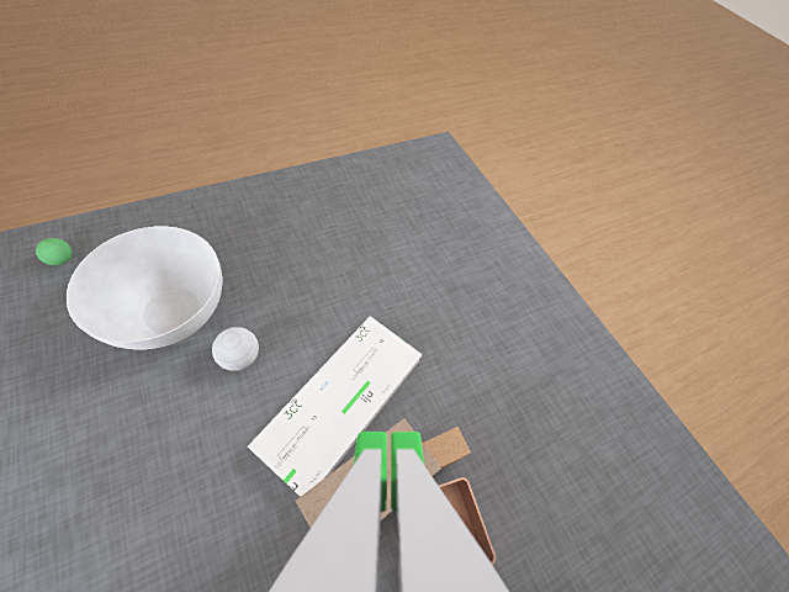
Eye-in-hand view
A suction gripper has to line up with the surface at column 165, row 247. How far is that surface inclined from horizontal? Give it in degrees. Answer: 67°
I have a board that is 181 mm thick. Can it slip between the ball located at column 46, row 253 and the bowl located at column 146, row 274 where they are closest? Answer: no
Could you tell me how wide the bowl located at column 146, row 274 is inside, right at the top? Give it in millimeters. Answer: 171 mm
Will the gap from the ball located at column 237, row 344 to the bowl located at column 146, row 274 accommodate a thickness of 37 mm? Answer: no
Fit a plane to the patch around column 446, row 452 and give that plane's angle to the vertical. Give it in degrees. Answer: 90°
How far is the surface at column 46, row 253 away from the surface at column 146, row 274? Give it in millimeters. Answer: 137 mm
